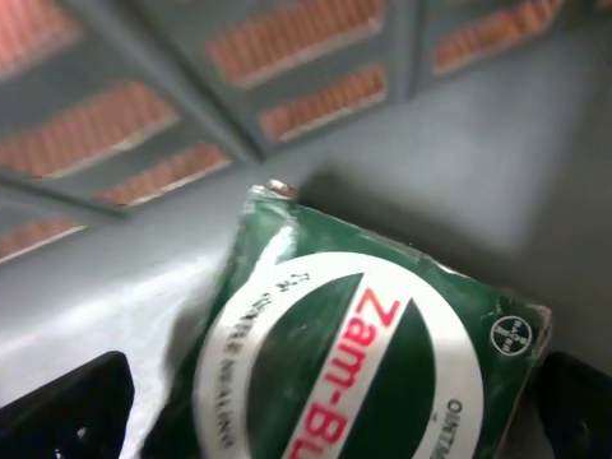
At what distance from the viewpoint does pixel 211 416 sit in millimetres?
81

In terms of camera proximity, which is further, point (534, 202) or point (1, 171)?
point (534, 202)

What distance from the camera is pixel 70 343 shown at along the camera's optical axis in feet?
0.369

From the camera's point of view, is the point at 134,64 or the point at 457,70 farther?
the point at 457,70

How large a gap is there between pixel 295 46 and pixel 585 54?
0.073 m

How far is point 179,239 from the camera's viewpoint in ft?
0.355

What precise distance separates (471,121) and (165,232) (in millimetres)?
81

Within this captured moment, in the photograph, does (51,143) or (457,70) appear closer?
(51,143)

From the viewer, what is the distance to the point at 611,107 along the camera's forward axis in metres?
0.091

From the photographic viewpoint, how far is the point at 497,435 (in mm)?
74

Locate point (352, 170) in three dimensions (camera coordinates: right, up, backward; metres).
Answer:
(0.012, 0.014, -0.101)

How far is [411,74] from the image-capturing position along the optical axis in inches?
3.27

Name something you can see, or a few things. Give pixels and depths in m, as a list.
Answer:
- basket (175, 77): 0.060 m
- green box (353, 344): 0.078 m

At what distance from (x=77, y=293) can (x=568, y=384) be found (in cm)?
11.8

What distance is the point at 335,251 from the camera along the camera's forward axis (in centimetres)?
8.0

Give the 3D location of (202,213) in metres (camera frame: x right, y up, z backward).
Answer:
(-0.026, 0.004, -0.107)

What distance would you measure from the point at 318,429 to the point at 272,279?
0.029m

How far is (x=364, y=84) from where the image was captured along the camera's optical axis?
81 millimetres
